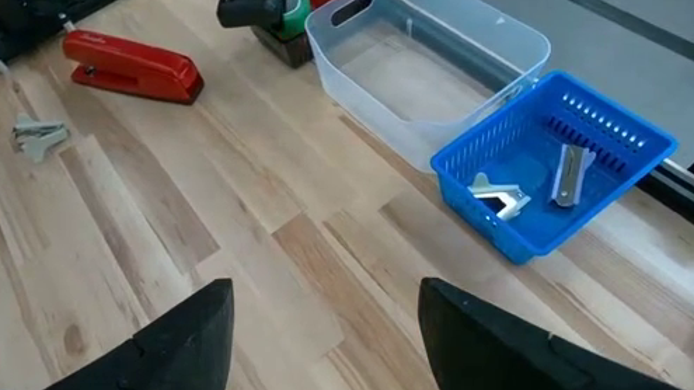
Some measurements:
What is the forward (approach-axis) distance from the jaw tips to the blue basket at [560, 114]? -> ~12.8 in
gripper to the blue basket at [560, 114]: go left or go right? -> Right
